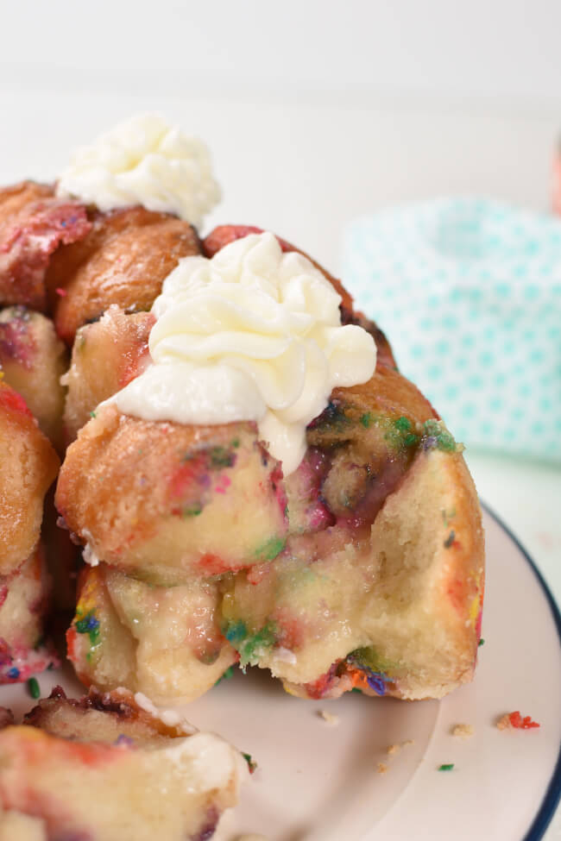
> Tell me how far into the scene the frosting swirl at pixel [248, 347] sits, measured from the camera. Answer in cm. Answer in JSON.
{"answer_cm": 33}
> Which one is more in the foreground, the point at [60, 285] or the point at [463, 549]? Answer in JSON.
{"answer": "point at [463, 549]"}
> I want to know how far the baked confetti bread at pixel [270, 526] is from the frosting swirl at pixel [248, 347]. Answer in cm. Answer in JSON.
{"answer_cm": 4}
> From where this photo was taken, how far away is the baked confetti bread at pixel [270, 526], in cm? Answer in JSON.
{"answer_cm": 33}
> the depth at the point at [137, 545], in cm? Answer in JSON.
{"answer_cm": 32}
> Could you tell me how far apart the point at [463, 549] and the point at [137, 545] really are, in cm? Answer in JSON.
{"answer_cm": 7}
> Determine whether the point at [198, 710] is positioned at a distance of less than 50 cm from the camera. Answer in JSON.
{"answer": true}
> how far is it the point at [60, 285] to the point at [198, 710]
Answer in cm. Answer in JSON.
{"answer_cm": 11}
